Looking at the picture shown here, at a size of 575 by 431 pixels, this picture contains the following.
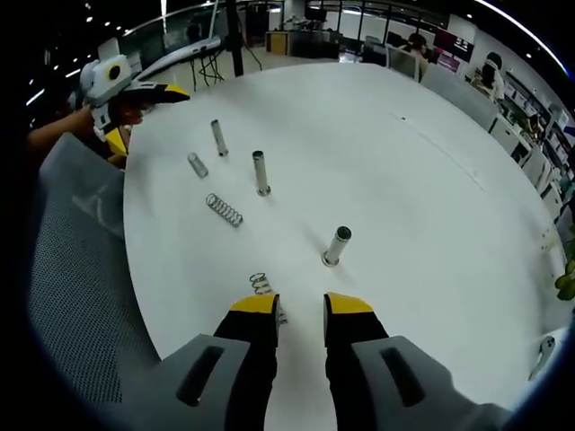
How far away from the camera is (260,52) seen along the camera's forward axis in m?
3.873

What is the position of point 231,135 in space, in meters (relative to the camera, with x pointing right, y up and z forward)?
(-0.109, 0.134, 0.297)

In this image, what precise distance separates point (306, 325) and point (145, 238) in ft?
0.705

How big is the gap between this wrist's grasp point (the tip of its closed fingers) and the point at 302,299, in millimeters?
35

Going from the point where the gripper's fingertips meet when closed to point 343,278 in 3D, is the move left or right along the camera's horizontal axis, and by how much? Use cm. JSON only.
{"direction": "right", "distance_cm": 4.2}

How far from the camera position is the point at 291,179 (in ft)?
0.777

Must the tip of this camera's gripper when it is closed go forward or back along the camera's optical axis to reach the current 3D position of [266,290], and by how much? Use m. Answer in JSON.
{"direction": "forward", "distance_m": 0.035}

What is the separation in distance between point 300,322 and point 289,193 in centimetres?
14.2

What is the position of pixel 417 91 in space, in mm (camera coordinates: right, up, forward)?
(515, 513, 555)

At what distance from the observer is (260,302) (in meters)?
0.093

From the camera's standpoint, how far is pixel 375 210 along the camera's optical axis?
0.212 meters

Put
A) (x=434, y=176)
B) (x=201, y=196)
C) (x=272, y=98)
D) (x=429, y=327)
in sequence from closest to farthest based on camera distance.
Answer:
(x=429, y=327)
(x=201, y=196)
(x=434, y=176)
(x=272, y=98)

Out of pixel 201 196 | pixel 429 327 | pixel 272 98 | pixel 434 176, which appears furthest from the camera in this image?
pixel 272 98

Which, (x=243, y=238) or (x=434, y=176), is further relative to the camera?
(x=434, y=176)

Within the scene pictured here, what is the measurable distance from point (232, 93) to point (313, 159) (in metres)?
0.346

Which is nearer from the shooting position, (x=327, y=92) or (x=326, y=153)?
(x=326, y=153)

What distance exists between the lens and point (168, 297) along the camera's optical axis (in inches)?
5.95

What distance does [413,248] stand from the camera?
0.601ft

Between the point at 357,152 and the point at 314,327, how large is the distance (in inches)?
9.64

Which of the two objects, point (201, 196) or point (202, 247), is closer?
point (202, 247)

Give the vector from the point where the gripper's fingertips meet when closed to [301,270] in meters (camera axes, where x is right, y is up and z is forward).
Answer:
(0.002, 0.008, 0.047)

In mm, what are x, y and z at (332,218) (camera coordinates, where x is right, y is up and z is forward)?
(41, -6, 204)

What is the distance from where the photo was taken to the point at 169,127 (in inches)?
13.26

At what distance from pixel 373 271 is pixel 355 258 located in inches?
0.91

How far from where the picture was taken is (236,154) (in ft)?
0.870

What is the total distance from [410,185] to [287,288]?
0.218 m

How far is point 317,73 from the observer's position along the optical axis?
1.732 feet
